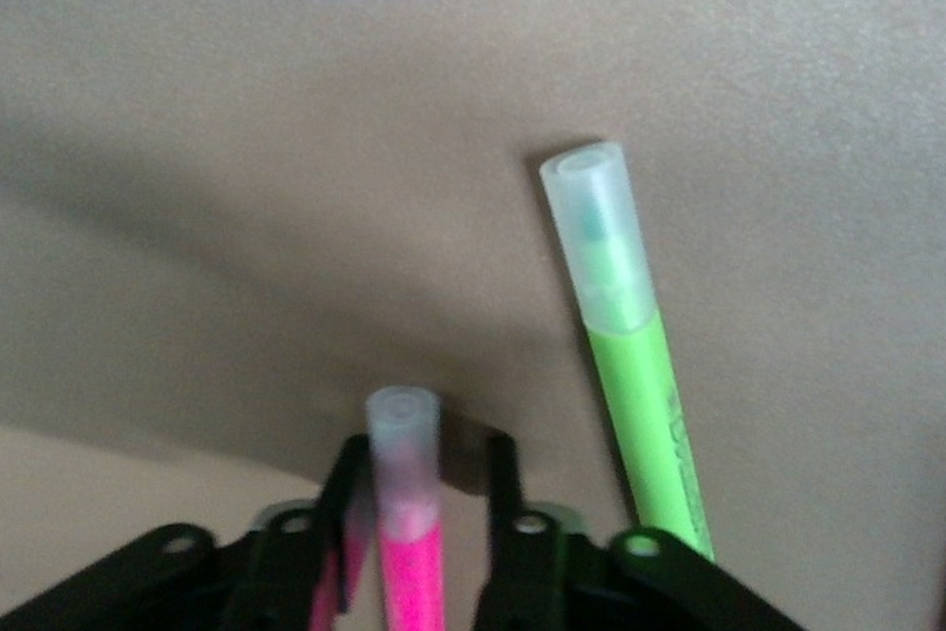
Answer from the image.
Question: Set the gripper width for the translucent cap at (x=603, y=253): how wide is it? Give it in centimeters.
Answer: 1.5 centimeters

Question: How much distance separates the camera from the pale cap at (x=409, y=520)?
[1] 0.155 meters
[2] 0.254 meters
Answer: 1

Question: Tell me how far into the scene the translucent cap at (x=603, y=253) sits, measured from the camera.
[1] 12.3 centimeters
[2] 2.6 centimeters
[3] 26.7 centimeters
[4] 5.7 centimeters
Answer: 1

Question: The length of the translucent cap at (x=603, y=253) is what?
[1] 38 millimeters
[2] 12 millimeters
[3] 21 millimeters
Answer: 1

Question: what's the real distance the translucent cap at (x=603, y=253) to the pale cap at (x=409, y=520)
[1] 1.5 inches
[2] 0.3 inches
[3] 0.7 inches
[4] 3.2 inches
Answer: 4

